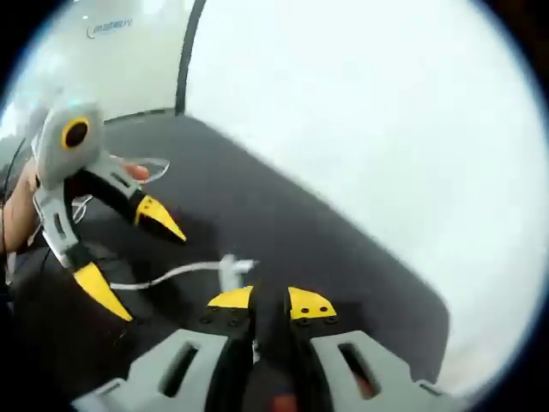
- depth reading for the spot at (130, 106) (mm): 577
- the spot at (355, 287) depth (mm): 216
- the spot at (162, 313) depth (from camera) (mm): 137
